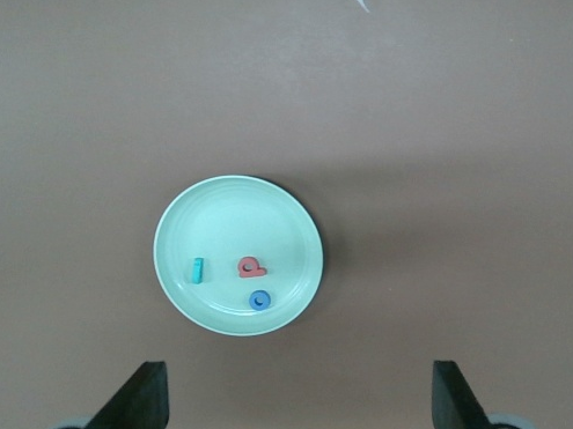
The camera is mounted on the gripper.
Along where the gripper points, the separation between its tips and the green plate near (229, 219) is 0.374 m.
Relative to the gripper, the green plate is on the left.
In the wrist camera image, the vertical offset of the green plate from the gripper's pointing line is 0.009 m up.
